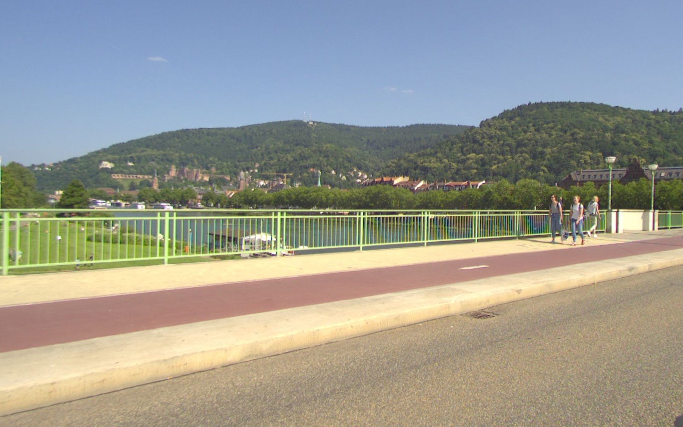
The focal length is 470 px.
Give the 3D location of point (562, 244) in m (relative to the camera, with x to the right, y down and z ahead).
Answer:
(7.22, 0.98, 14.87)

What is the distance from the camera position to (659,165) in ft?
79.0

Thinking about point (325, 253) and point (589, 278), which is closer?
point (589, 278)

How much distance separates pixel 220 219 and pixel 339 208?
3.15 meters

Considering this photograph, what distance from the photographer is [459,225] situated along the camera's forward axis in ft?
48.0

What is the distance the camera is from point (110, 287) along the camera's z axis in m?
7.10

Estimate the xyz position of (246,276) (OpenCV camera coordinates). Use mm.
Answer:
(-1614, 1034, 8160)

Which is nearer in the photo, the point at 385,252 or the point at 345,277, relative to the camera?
the point at 345,277

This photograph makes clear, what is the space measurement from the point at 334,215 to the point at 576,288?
576 cm

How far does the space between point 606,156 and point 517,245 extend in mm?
10345

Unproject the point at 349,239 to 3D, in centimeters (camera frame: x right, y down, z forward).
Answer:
(23, 63, 1204)

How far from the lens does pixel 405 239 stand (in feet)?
43.1

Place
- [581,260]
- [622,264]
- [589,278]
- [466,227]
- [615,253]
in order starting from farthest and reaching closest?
[466,227], [615,253], [581,260], [622,264], [589,278]

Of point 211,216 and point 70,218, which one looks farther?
point 211,216

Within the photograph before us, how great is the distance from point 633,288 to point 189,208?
339 inches

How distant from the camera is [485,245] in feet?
46.6

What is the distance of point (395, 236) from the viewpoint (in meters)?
12.9

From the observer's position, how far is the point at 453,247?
43.4 ft

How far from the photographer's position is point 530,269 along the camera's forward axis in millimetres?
9387

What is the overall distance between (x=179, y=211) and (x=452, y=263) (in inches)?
224

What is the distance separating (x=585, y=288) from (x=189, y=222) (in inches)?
305

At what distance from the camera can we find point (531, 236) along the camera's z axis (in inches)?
681

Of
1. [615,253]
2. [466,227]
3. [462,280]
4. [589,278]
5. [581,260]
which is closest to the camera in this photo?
[462,280]
